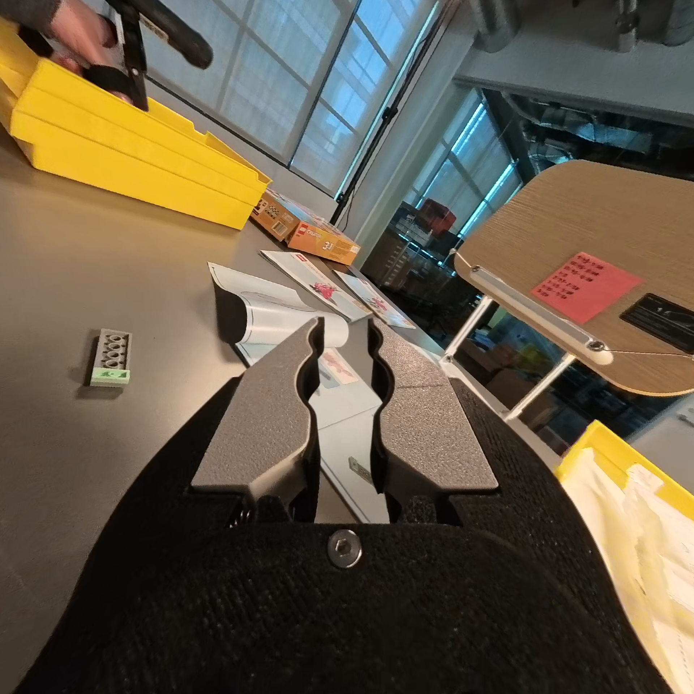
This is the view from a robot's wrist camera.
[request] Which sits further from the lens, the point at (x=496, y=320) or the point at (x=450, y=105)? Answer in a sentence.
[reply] Of the point at (x=450, y=105) and the point at (x=496, y=320), the one sitting further away is the point at (x=496, y=320).
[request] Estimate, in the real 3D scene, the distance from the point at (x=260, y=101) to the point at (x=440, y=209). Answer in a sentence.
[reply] The estimated distance from the point at (x=440, y=209) to the point at (x=260, y=101) is 2.5 m.
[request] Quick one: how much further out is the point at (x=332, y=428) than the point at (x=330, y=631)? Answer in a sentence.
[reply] With the point at (x=330, y=631) set to zero depth, the point at (x=332, y=428) sits at 0.2 m.
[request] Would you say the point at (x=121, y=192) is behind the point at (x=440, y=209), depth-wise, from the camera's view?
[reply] no
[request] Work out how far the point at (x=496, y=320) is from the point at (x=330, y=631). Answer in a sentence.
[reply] The point at (x=330, y=631) lies at a distance from the point at (x=496, y=320) of about 5.4 m.
